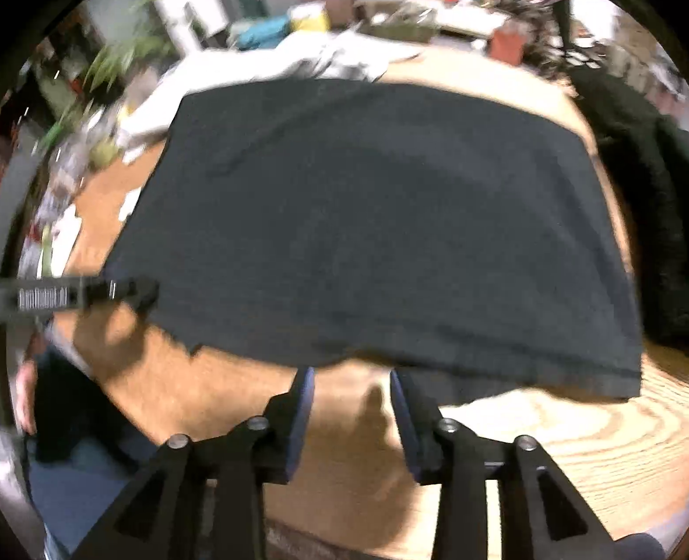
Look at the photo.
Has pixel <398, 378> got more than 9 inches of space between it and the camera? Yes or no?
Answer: No.
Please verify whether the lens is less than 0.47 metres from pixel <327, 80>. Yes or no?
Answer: Yes.
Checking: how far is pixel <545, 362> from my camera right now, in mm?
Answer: 120
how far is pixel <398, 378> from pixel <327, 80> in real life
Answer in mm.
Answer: 310
